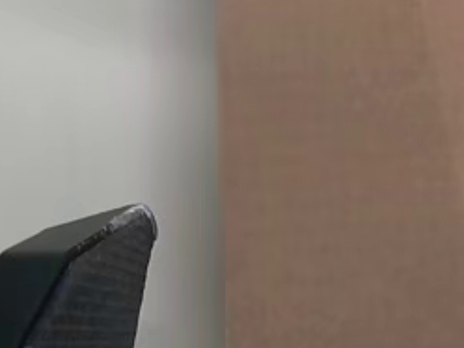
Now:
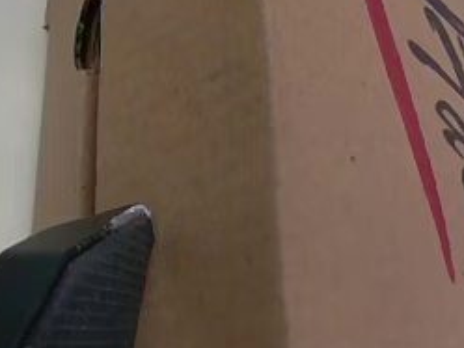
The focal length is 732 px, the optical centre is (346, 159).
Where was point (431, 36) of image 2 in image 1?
out of view
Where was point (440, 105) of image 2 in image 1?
out of view
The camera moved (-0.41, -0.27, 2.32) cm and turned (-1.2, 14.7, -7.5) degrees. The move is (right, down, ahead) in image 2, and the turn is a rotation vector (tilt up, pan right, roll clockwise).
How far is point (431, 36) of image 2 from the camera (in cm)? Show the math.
Same point in image 1: out of view, so can't triangulate
Depth by eye ≈ 14.7 cm
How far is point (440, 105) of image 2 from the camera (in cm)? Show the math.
Same point in image 1: out of view, so can't triangulate
Depth by eye ≈ 13.9 cm
